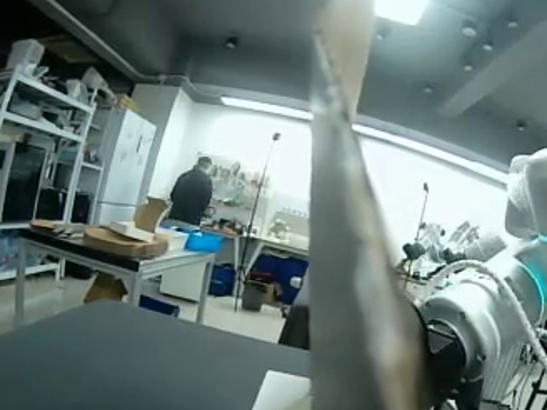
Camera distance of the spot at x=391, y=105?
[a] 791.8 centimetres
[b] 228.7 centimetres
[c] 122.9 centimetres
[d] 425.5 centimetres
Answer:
[d]
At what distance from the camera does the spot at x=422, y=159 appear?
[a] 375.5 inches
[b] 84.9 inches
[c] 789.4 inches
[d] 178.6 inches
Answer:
[d]
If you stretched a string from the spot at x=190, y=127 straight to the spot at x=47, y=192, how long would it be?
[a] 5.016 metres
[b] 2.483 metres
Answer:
[b]
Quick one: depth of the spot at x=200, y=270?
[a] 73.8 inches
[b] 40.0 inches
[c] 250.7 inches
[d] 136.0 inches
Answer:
[d]
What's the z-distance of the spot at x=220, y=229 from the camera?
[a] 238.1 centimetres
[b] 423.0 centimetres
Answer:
[b]
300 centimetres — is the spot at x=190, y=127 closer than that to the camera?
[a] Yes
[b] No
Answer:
[b]
